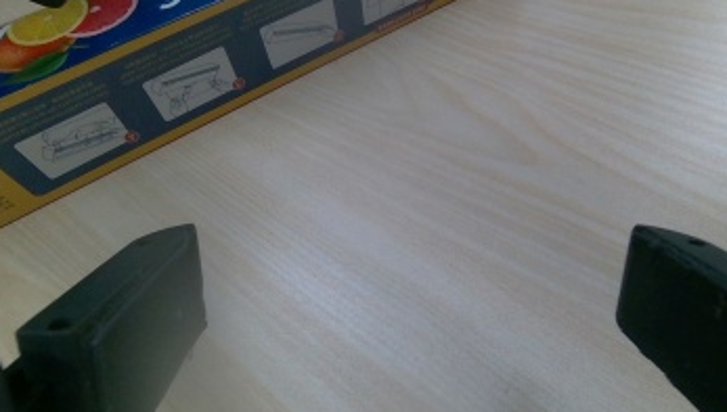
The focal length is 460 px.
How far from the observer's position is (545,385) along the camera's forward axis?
0.440 feet

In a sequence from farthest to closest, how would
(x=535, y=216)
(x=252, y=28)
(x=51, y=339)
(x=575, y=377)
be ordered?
1. (x=252, y=28)
2. (x=535, y=216)
3. (x=575, y=377)
4. (x=51, y=339)

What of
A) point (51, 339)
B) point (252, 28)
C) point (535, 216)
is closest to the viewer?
point (51, 339)

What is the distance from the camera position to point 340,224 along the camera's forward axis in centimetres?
17.5

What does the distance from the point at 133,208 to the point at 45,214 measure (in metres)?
0.04

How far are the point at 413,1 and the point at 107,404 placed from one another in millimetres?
225

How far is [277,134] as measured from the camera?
0.20m

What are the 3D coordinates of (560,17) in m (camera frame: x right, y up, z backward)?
(0.100, 0.096, -0.231)

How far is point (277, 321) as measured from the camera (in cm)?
15.5

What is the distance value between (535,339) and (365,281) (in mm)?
59

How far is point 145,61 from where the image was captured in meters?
0.18

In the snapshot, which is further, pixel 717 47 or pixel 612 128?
pixel 717 47

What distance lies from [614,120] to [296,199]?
137mm

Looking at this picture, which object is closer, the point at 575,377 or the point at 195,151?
the point at 575,377

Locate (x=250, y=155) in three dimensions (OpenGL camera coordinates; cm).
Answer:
(-4.9, 2.2, -20.0)

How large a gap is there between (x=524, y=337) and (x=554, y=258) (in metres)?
0.03

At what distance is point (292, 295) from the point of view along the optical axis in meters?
0.16

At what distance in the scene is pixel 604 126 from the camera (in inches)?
7.40

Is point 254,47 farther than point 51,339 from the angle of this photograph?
Yes

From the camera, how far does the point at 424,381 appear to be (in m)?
0.14

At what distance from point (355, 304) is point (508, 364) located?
0.173 feet

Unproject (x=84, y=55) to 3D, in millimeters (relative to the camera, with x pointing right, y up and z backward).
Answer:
(-102, 55, -168)

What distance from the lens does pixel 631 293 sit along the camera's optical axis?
0.294ft
